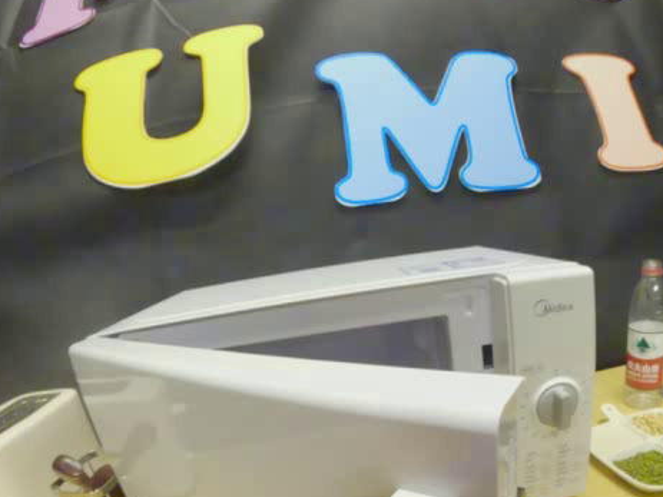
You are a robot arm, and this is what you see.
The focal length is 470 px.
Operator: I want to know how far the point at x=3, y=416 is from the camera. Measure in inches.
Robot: 17.4 inches or so.
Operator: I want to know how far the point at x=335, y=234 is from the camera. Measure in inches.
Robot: 29.0 inches or so.
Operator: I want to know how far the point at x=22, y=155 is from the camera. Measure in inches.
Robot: 27.0 inches or so.
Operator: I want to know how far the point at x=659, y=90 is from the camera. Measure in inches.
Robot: 30.7 inches or so.
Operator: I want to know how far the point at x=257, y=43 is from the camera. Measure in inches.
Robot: 29.5 inches or so.
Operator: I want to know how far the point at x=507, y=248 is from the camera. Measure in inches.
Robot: 29.6 inches or so.
